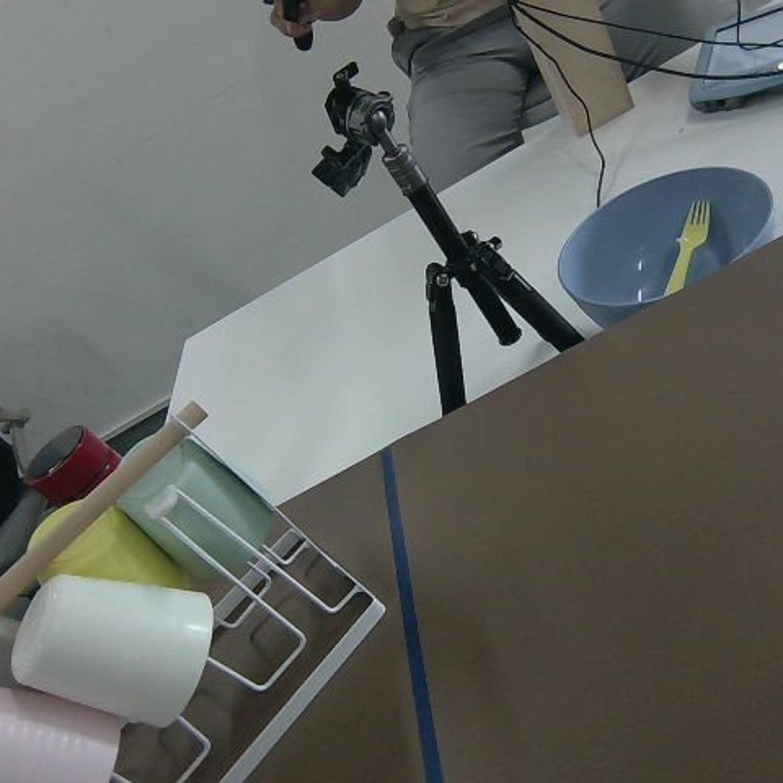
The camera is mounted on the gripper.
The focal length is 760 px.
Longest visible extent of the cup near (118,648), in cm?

My estimate is 9.8 cm.

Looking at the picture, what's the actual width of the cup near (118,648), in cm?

The cup near (118,648): about 6.6 cm.

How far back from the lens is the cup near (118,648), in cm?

39.9 cm from the camera.

